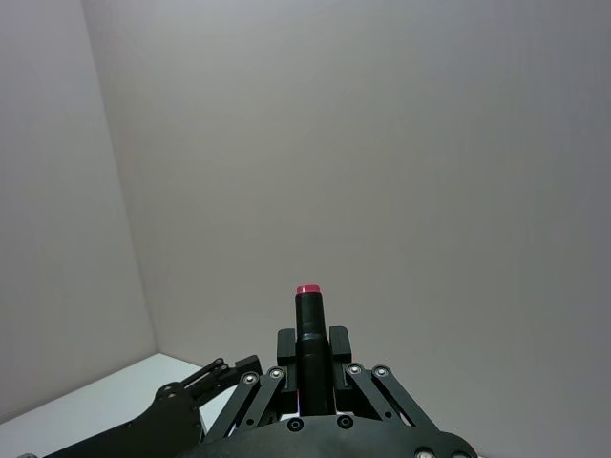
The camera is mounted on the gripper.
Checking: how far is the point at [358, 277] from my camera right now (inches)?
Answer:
Close to 18.1in.
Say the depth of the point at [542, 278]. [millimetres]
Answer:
Estimated at 324mm.
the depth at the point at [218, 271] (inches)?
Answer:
The depth is 26.6in.
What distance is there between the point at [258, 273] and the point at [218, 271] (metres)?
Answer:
It's about 0.117m.
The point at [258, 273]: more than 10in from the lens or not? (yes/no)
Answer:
yes
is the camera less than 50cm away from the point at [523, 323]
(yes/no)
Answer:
yes
